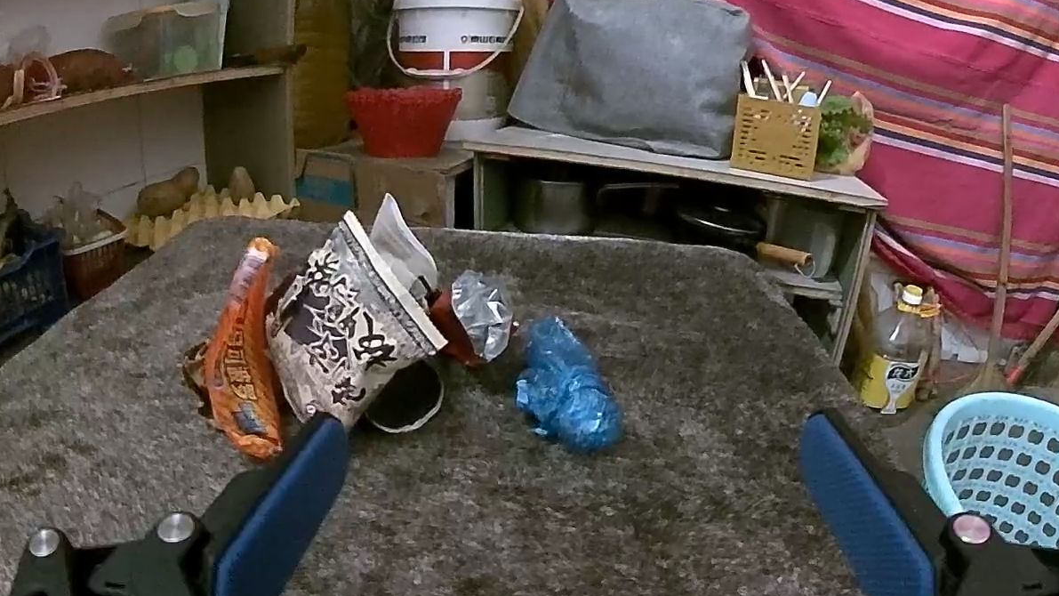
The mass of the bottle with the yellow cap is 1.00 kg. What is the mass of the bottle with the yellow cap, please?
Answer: 1.00 kg
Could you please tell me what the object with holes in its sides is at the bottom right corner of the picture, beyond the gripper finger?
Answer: A light blue plastic basket
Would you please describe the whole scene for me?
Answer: Several pieces of used packaging, including a printed paper tub and crumpled wrappers, lie on a surface covered with grey fabric, with two gripper fingers reaching in from the bottom. Behind it is a cluttered storage area with shelves, containers and cookware. A striped fabric hangs on the right.
How broad is the blue crumpled bag at 569,390?
Answer: 53 millimetres
Checking: how far is the white bucket at 459,24 from my camera right now?
Answer: 1087 millimetres
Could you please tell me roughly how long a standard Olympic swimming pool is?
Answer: 50 metres
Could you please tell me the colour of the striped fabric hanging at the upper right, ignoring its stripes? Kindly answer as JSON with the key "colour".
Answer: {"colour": "pink"}
How far does the camera sit from the oil bottle at 893,354?
Answer: 1075 millimetres
